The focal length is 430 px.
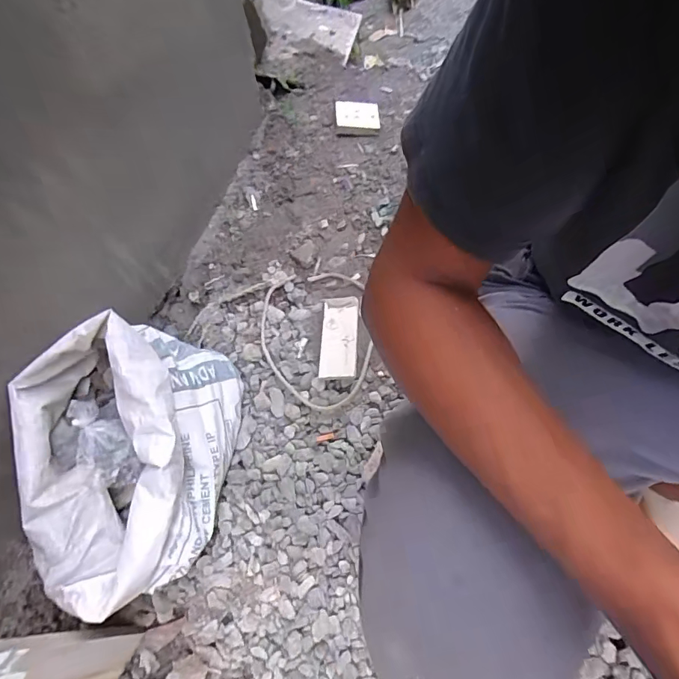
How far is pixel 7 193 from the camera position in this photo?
517 millimetres

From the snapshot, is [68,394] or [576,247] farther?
[68,394]

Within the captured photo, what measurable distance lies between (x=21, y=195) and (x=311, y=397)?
47.5cm

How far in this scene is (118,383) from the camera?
0.561m

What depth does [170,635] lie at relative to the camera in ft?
2.060

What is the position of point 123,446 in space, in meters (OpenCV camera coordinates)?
(-0.296, 0.147, 0.594)

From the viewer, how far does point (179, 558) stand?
59.6 cm

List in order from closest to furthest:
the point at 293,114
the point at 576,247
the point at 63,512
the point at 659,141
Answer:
the point at 659,141 < the point at 576,247 < the point at 63,512 < the point at 293,114

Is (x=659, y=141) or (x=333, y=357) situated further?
(x=333, y=357)

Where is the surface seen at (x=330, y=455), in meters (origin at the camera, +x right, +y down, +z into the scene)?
(-0.015, 0.180, 0.676)

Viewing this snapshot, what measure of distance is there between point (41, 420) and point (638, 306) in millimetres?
660

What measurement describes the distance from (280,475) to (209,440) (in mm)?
123

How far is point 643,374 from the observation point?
33.9 centimetres

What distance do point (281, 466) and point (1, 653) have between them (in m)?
0.368

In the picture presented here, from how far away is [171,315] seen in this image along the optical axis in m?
0.849

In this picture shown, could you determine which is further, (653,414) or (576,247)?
(653,414)

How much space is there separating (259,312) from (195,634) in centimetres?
50.9

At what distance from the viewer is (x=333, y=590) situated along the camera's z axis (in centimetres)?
61.8

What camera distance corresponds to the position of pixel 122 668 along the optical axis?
0.612 m

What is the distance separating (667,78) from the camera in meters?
0.166

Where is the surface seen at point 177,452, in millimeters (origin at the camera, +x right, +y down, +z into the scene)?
(-214, 150, 573)

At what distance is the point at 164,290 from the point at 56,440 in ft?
1.094

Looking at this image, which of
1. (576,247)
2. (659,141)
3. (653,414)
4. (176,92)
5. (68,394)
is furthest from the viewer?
(176,92)
